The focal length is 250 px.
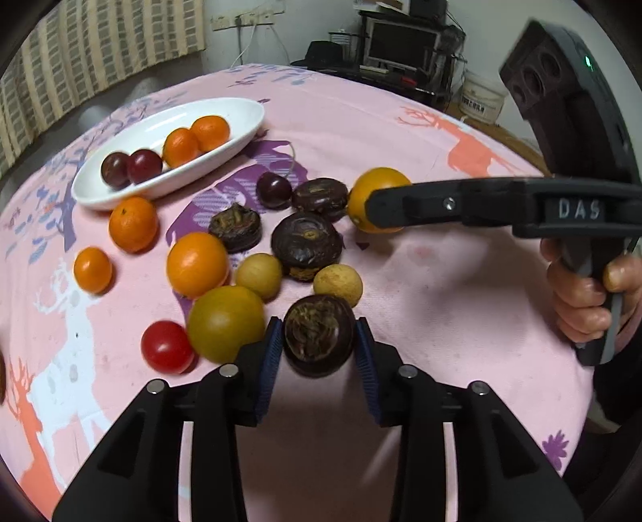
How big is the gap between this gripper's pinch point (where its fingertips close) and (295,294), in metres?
0.025

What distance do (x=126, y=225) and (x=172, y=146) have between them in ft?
0.305

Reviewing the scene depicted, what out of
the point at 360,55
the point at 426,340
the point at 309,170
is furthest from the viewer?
the point at 360,55

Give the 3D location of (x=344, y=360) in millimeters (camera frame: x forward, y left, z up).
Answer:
(105, -12, -43)

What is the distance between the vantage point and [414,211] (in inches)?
3.83

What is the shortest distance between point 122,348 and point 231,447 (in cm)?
12.3

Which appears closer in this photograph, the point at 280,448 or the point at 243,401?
the point at 243,401

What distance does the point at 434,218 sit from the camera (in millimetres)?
93

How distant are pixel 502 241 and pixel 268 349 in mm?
205

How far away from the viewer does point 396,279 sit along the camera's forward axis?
150 mm

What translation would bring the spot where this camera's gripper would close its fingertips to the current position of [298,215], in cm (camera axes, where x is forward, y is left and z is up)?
(2.3, 1.2, 6.6)

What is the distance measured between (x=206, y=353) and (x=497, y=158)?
0.406 meters

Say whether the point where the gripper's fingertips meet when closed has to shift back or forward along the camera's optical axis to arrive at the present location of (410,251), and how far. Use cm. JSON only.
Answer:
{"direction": "forward", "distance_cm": 3.3}

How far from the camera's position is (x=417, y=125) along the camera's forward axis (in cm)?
29.4

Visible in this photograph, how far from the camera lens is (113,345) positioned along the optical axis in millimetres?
114

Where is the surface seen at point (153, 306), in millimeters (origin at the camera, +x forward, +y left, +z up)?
(134, 107, -28)

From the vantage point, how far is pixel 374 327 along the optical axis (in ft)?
0.431

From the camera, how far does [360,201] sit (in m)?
0.120

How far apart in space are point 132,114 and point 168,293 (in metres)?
0.525

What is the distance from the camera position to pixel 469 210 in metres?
0.080

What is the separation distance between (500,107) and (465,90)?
0.700 feet

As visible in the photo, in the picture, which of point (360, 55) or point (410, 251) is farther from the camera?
point (360, 55)

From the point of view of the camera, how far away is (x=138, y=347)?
11.7 centimetres

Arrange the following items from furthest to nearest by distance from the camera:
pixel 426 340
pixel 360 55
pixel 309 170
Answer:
1. pixel 360 55
2. pixel 309 170
3. pixel 426 340

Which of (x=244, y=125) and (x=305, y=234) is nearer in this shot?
(x=305, y=234)

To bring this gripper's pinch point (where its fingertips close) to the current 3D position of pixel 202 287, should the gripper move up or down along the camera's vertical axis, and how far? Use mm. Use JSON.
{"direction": "up", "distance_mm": 23}

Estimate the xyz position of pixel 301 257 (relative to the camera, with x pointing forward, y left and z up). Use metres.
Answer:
(0.135, 0.009, 0.004)
